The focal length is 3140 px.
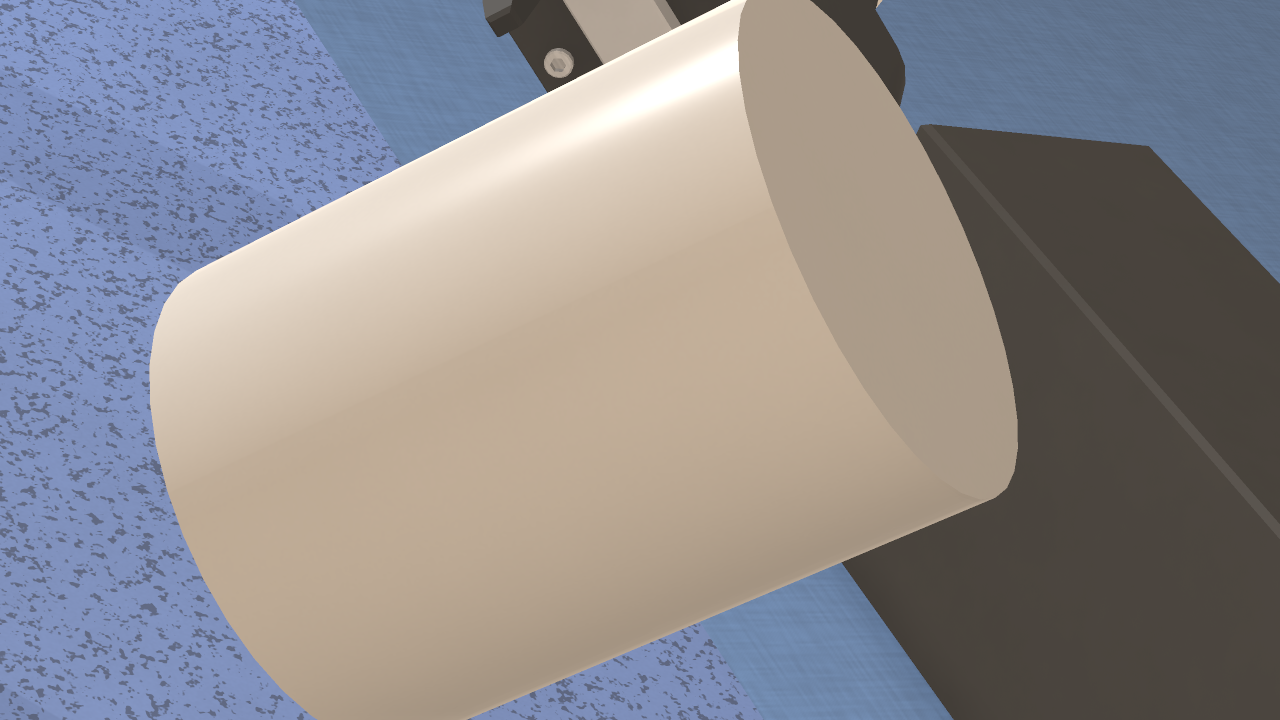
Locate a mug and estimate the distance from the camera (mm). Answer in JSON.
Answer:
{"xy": [583, 376], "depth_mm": 404}

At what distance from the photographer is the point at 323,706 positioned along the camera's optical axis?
0.436 meters

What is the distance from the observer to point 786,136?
40.8 cm

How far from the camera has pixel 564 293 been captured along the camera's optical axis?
1.326ft

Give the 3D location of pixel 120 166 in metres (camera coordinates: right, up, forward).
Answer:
(-0.109, 0.040, 0.656)

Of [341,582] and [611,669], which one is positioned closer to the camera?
[341,582]

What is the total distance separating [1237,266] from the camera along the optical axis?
2.048 m

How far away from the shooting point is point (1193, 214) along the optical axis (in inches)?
82.34

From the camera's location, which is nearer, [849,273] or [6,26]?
[849,273]

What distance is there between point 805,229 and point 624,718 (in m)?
0.182

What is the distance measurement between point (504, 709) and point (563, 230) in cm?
16.5

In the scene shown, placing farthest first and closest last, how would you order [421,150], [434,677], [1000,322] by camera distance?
[421,150] > [1000,322] > [434,677]

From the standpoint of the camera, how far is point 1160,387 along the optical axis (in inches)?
73.31

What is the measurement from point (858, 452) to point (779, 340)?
0.75 inches

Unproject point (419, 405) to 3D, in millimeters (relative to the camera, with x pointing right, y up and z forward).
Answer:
(-29, -6, 413)

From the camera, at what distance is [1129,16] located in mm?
3174

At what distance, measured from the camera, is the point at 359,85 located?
7.996ft

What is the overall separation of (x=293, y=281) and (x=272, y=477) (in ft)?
0.092
